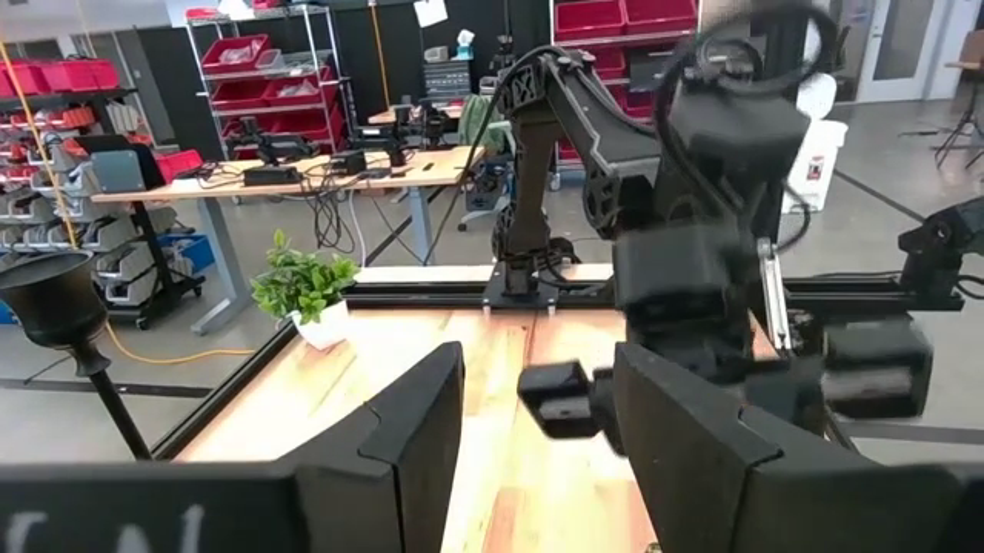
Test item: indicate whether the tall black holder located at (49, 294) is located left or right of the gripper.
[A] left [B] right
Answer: [A] left
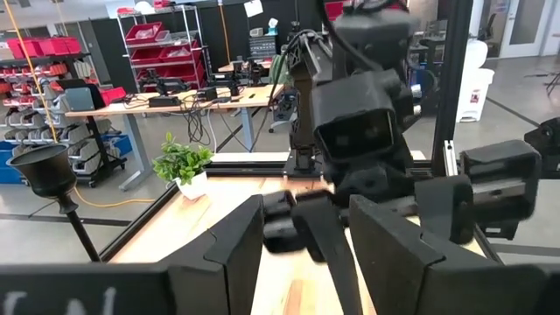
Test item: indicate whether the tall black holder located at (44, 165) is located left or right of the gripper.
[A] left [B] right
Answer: [A] left
